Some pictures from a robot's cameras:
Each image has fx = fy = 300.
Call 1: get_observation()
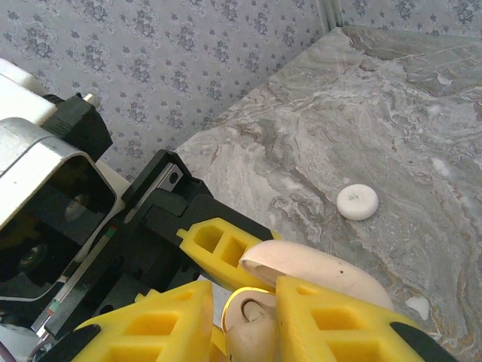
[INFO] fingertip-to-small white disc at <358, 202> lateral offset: 0.14 m right
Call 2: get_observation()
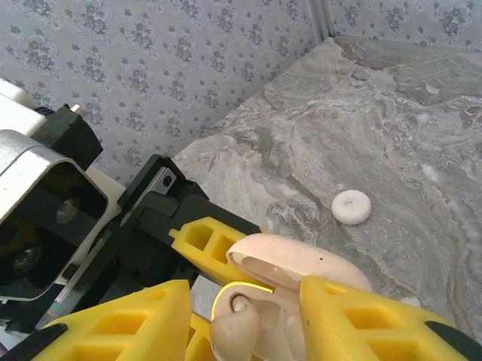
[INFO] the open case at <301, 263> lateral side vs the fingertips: right
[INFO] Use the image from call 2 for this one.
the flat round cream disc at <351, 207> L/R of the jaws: right
